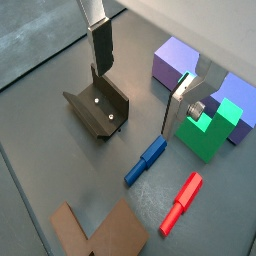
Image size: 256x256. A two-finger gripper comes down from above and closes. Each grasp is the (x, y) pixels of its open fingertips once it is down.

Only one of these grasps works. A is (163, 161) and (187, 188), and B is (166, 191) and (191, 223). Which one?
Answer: B

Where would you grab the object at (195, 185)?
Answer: [[169, 192], [190, 218]]

